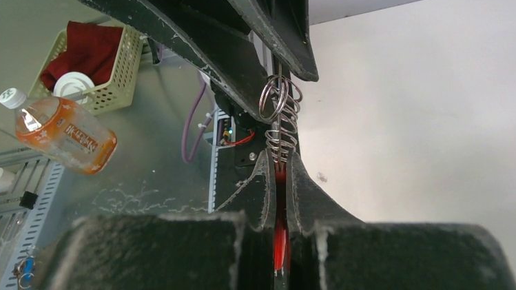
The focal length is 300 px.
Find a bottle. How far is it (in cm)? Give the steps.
Position in the image: (58, 128)
Opposite edges: (42, 151), (69, 100)
Span in the image = √((69 - 42)² + (151 - 100)²) = 58 px
Actual span ≈ 9.7 cm
Depth = focal length × actual span / span in the image = 300 × 9.7 / 58 = 50.2 cm
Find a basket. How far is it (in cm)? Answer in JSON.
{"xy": [109, 96], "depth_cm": 64.9}
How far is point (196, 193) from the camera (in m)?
0.517
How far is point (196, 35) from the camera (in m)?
0.163
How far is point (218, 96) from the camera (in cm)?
47.9
